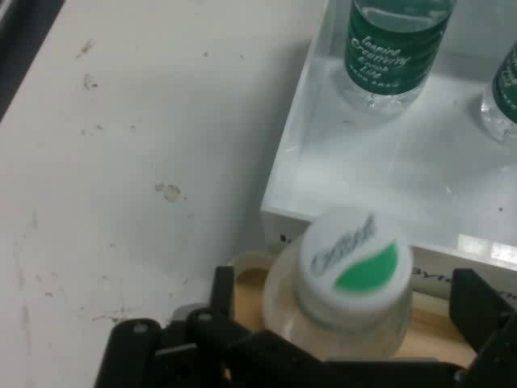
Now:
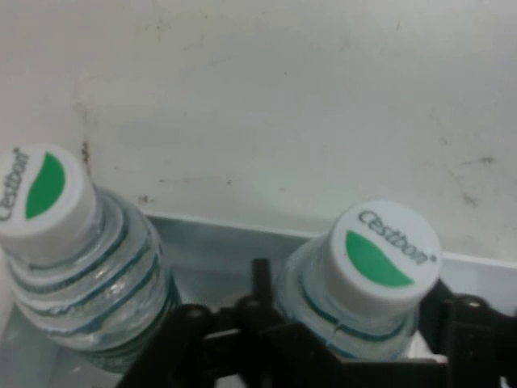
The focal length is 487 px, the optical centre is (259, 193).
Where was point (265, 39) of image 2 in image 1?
out of view
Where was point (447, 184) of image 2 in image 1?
out of view
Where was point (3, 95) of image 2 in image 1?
out of view
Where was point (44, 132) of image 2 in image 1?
out of view
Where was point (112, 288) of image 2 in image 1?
out of view
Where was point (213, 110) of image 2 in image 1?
out of view
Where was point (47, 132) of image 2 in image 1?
out of view
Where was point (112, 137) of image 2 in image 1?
out of view
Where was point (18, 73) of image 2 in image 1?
out of view
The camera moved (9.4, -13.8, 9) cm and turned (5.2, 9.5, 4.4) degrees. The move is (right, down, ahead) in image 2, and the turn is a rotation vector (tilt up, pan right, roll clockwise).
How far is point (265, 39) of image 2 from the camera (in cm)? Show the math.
In image 1: out of view, so can't triangulate
Estimated depth ≈ 43.1 cm
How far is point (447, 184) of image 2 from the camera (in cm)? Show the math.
In image 1: out of view, so can't triangulate
Estimated depth ≈ 36.7 cm
